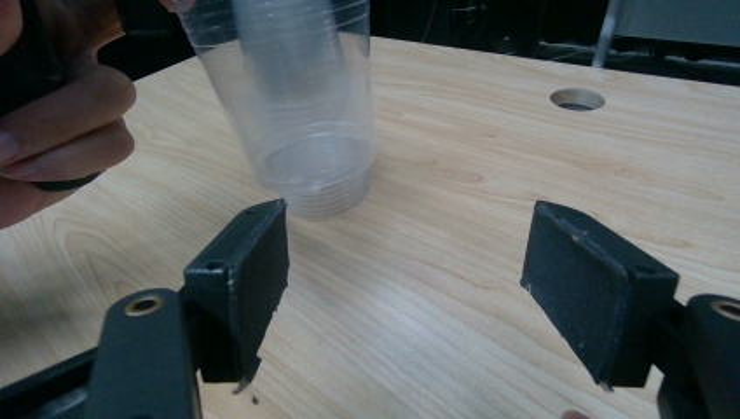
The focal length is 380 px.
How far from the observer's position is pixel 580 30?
1862 mm

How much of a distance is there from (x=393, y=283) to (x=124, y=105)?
164 mm

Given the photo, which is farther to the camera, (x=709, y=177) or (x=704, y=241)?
(x=709, y=177)

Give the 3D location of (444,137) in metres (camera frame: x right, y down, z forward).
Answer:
(0.069, -0.067, 0.352)

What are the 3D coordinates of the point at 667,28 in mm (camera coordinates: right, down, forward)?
(1045, -631, 1320)

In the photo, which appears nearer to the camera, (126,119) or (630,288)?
(630,288)

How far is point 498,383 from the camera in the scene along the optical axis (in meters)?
0.182

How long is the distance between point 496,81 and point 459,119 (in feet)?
0.317

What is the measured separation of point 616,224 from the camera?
25.0cm

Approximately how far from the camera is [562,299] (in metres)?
0.085

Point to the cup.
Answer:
(297, 112)

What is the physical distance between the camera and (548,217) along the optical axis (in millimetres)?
89

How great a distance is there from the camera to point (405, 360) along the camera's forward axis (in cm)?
19.5

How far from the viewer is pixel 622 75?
1.338 feet

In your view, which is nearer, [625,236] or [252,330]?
[252,330]

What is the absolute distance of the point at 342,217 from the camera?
282mm

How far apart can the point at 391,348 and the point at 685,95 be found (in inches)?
15.03

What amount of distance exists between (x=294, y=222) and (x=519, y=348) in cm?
17.2
